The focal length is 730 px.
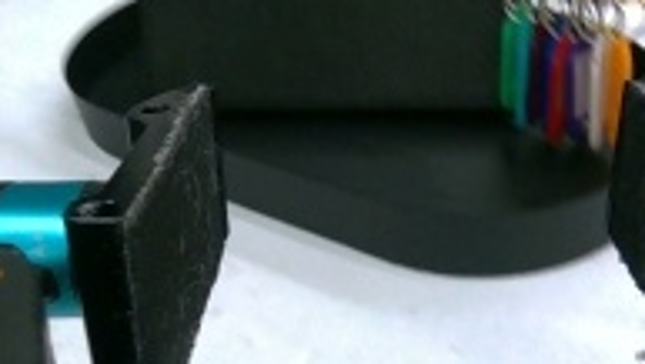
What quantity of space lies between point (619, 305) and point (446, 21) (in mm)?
145

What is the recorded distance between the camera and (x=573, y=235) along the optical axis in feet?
0.80

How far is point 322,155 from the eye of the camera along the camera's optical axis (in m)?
0.33

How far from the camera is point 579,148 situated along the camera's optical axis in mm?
302

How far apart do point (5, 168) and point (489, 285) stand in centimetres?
23.6

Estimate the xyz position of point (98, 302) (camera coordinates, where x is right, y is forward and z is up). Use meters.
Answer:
(-0.024, 0.079, -0.013)

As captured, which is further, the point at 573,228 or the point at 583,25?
the point at 583,25

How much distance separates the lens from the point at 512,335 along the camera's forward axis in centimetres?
23.3

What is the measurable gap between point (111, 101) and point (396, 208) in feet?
0.66

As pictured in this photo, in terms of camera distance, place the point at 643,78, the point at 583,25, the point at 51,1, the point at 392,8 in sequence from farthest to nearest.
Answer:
the point at 51,1 > the point at 392,8 > the point at 643,78 > the point at 583,25

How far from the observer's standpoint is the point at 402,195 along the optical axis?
296mm

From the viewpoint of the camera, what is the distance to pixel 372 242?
0.872ft

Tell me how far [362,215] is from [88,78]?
0.651ft

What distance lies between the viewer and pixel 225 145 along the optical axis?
13.51 inches

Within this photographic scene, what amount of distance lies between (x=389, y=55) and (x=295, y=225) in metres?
0.09

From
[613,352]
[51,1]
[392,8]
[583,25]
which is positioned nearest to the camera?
[613,352]

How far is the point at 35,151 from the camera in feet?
1.19

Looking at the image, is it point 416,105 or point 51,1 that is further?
point 51,1

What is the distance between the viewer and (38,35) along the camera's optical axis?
1.545 feet

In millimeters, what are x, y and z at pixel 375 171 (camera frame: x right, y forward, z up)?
(23, 310, 4)

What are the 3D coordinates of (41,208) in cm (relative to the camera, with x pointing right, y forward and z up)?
(-3.3, 8.8, -0.3)

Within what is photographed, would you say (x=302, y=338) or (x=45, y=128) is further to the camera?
(x=45, y=128)
